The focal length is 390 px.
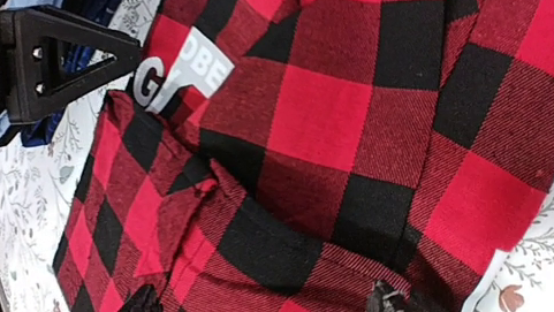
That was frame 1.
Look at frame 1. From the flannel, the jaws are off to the left as seen in the photo.
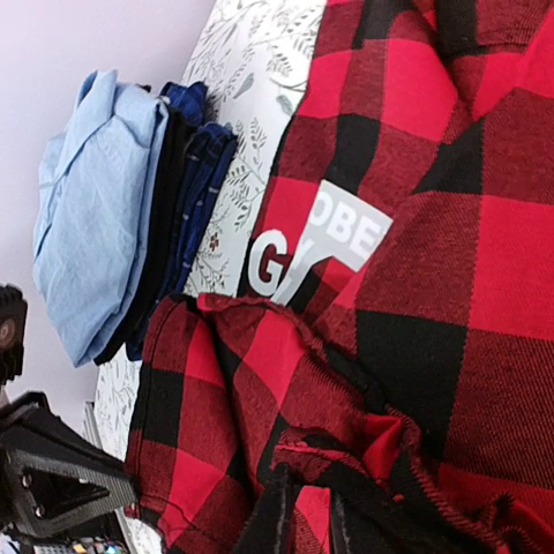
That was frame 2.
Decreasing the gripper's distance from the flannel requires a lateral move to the right.
